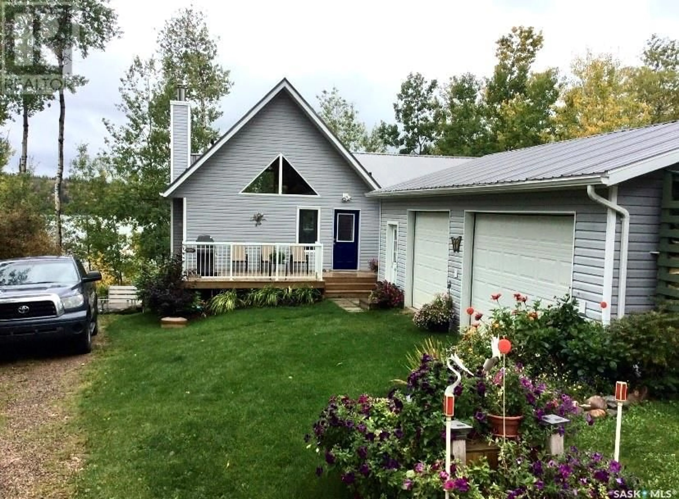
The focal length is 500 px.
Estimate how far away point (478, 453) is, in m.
3.105
